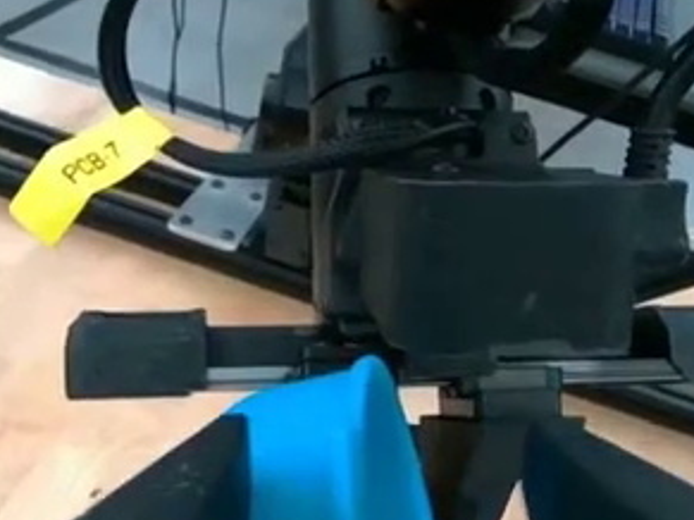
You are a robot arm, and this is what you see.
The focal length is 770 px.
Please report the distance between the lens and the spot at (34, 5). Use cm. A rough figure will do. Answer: 283 cm.
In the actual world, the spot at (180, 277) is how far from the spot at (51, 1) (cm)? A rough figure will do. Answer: 277 cm.
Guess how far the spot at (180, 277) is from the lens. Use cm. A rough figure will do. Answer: 51 cm.
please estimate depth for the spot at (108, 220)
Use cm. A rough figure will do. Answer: 52 cm.
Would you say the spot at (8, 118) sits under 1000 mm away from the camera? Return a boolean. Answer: True
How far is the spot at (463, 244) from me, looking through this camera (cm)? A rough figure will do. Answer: 14 cm.
